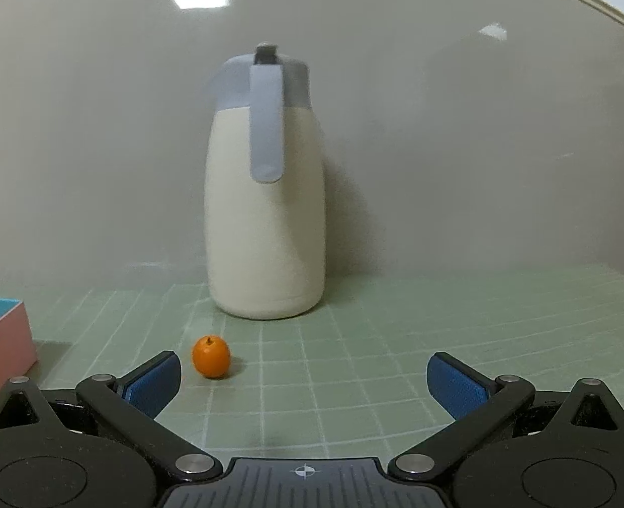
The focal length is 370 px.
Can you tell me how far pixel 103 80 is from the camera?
1.407 ft

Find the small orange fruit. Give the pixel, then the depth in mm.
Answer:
(211,356), 261 mm

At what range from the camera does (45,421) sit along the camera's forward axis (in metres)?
0.058

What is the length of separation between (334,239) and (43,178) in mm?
442

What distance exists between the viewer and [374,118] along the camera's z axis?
48.3 centimetres

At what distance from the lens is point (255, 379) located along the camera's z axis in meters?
0.272

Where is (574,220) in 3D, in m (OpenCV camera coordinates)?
(0.471, -0.063, 0.555)

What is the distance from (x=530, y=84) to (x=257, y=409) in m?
0.601

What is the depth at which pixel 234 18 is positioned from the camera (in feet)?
1.416

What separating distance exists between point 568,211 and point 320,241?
18.69 inches

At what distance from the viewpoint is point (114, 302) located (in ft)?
1.327

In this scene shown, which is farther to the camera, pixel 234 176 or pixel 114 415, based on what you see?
pixel 234 176

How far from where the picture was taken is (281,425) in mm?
223

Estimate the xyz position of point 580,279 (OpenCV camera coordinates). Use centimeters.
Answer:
(42.4, 3.8, 48.4)

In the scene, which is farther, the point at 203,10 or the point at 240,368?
the point at 203,10

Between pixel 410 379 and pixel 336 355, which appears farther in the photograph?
pixel 336 355

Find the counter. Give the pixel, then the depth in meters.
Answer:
(407,319), 0.377 meters

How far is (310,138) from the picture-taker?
35.6cm

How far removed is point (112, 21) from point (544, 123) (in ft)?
2.237
